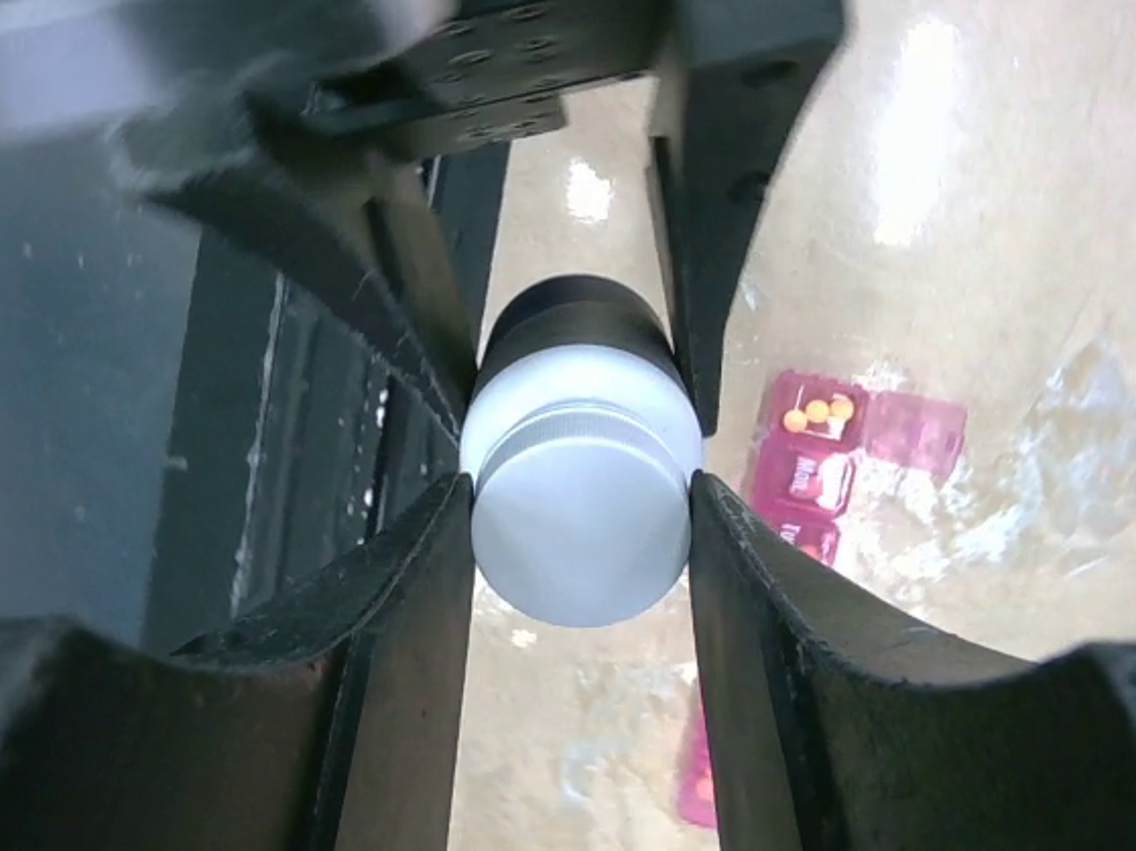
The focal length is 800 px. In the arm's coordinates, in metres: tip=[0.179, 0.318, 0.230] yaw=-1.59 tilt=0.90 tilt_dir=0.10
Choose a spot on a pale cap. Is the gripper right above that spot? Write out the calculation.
Pale cap: at (578, 541)
Where the gripper would land: (583, 490)
Error right in the picture ≈ 0.001 m
Error up in the picture ≈ -0.007 m
Picture right, in the arm's axes = (cos(yaw), sin(yaw)) = (cos(-1.59), sin(-1.59)) = (-0.019, -1.000)
Picture up, in the arm's axes = (-sin(yaw), cos(yaw)) = (1.000, -0.019)
Move = error right · picture right + error up · picture up = 0.001 · (-0.019, -1.000) + (-0.007) · (1.000, -0.019) = (-0.007, -0.001) m
Goal = tip + move = (0.179, 0.318) + (-0.007, -0.001) = (0.172, 0.317) m
Distance to move = √((-0.007)² + (-0.001)²) = 0.007 m
Lined up (within 0.02 m)? 0.007 < 0.02, so yes
